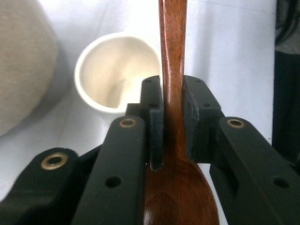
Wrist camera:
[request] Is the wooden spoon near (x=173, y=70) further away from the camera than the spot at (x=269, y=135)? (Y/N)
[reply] N
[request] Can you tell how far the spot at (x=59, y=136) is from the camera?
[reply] 20 cm
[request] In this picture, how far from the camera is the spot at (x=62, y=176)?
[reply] 6 cm
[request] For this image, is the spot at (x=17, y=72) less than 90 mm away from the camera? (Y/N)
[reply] N
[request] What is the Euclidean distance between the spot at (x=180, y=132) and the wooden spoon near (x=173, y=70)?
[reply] 3 cm
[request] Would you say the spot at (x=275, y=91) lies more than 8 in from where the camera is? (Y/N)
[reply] Y
